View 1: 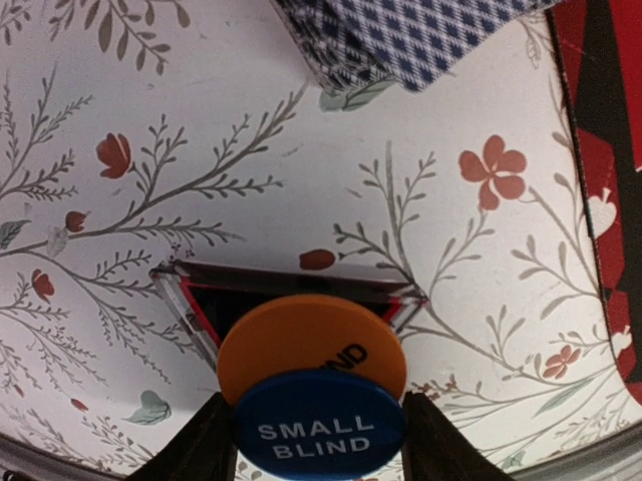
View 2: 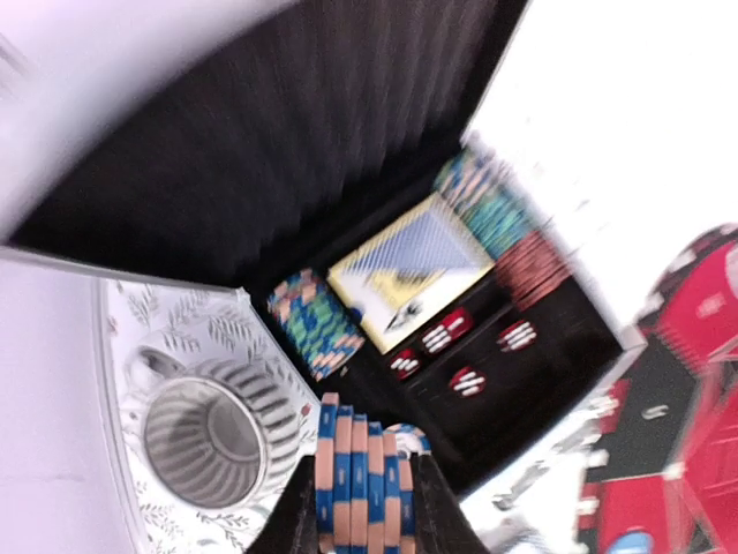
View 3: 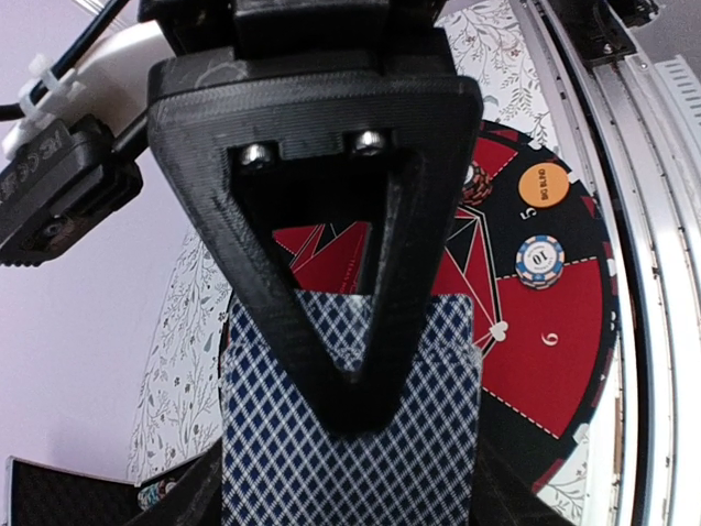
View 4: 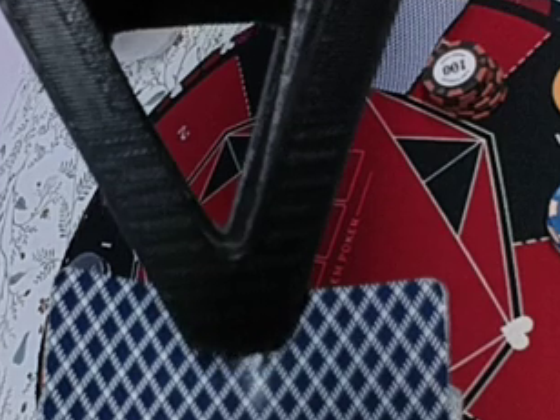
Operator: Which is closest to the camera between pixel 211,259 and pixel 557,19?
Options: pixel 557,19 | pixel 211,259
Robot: pixel 211,259
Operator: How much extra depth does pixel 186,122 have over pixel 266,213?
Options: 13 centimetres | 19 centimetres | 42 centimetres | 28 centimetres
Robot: 42 centimetres
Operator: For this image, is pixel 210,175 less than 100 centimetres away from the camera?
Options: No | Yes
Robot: Yes
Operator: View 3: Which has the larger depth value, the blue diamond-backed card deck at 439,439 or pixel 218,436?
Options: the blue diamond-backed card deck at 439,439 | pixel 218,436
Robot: pixel 218,436
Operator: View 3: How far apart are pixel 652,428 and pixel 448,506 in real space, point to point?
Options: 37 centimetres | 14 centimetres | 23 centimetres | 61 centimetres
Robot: 23 centimetres
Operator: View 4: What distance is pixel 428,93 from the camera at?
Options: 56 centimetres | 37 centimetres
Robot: 37 centimetres
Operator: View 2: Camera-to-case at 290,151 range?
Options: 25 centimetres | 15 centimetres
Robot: 15 centimetres
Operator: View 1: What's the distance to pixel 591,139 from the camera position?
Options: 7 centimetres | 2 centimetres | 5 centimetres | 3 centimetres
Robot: 7 centimetres
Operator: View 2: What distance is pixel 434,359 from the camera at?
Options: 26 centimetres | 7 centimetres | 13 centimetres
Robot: 26 centimetres
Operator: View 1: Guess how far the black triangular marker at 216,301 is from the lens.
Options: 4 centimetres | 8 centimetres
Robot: 8 centimetres
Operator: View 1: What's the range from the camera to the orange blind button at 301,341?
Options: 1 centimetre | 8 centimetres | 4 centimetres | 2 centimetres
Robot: 8 centimetres
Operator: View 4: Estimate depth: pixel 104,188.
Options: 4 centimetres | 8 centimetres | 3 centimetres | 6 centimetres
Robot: 8 centimetres
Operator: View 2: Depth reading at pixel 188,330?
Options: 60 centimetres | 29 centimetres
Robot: 29 centimetres
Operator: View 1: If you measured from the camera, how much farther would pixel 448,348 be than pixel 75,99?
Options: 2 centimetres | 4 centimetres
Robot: 2 centimetres
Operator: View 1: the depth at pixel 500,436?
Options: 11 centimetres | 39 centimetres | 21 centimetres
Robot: 11 centimetres
